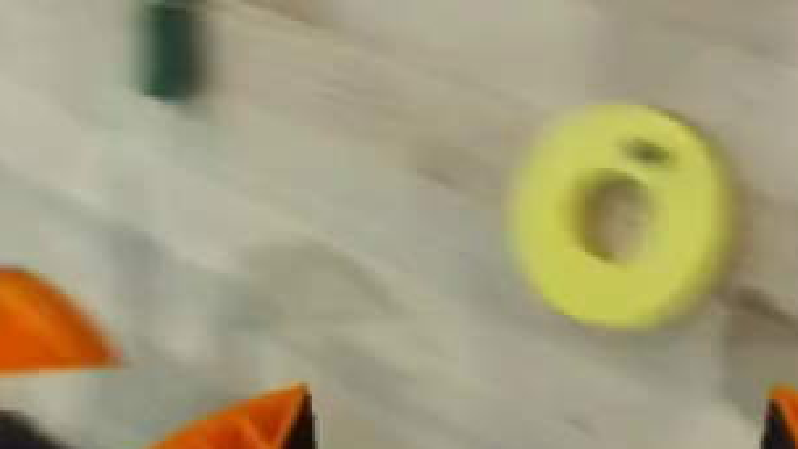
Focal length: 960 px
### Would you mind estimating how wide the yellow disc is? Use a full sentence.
Width-wise, the yellow disc comes in at 3.6 inches.

